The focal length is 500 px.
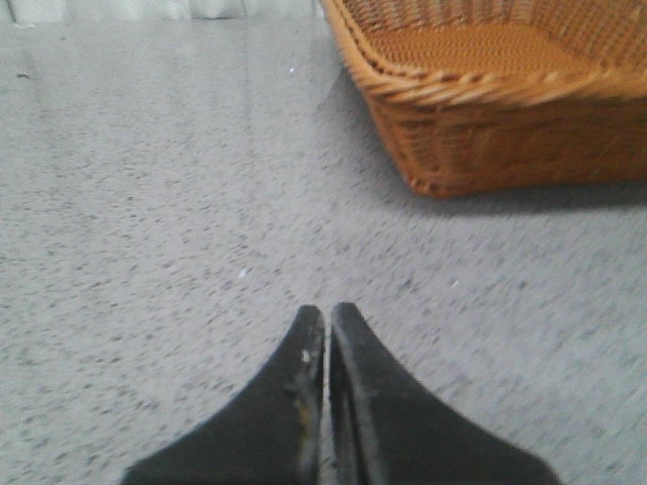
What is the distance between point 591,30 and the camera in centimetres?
39.5

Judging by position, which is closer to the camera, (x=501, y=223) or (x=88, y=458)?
(x=88, y=458)

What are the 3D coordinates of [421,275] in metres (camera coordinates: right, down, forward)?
(0.040, 0.022, 0.207)

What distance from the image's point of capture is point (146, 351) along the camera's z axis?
175 mm

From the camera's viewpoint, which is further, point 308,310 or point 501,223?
point 501,223

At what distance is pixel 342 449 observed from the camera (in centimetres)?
9.4

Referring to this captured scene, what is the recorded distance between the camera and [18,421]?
0.153 m

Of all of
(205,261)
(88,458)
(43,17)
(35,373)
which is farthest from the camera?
(43,17)

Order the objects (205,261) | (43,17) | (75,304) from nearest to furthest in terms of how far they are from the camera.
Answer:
(75,304) → (205,261) → (43,17)

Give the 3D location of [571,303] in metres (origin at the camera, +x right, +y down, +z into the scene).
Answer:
(0.094, 0.031, 0.192)

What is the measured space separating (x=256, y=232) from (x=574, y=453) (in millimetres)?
150

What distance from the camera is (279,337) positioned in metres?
0.180

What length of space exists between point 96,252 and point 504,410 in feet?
0.578

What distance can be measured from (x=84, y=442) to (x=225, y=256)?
0.299ft

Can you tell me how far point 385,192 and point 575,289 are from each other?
0.333ft

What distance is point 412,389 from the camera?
0.076 m

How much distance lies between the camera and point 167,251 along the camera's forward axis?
222 mm

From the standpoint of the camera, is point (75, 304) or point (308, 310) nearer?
point (308, 310)

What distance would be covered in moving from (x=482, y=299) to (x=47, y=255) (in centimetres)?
18.6

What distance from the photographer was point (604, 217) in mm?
238

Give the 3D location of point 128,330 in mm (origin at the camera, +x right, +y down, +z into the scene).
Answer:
(-71, 40, 183)

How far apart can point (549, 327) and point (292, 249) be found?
0.107 m

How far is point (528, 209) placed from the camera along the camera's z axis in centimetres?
24.5
